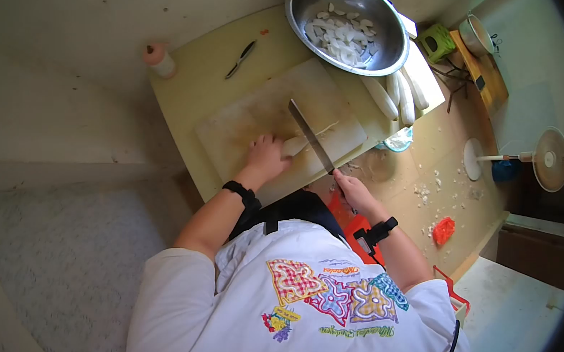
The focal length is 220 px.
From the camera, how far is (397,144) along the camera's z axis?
4.073ft

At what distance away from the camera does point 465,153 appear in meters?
1.588

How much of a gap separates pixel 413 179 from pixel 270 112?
141.9 cm

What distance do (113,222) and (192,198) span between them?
0.597m

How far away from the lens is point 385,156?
58.11 inches

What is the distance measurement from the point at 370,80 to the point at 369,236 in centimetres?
48.1

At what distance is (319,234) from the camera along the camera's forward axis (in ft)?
1.305

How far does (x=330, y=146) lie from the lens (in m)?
0.632

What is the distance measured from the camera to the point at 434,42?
1314 millimetres

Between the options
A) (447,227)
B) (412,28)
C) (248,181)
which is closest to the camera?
(248,181)

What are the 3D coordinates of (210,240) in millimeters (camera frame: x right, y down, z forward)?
(-125, 117, 366)

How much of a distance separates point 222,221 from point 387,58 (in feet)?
2.333

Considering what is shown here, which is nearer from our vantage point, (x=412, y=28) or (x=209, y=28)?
(x=209, y=28)

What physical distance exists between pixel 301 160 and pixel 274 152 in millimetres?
103

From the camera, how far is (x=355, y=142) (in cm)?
64.4

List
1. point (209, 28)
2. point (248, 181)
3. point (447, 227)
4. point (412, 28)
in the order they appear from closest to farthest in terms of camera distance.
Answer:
point (248, 181) < point (209, 28) < point (412, 28) < point (447, 227)

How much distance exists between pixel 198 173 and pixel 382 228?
0.499 metres

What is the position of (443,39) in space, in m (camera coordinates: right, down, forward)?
(1.449, -1.143, 1.232)

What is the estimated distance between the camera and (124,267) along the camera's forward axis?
1.546ft

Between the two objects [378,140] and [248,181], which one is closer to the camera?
[248,181]

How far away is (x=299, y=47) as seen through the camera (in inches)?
24.02

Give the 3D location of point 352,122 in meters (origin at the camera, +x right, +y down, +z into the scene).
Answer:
(0.218, -0.161, 0.633)

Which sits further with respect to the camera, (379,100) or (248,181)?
(379,100)
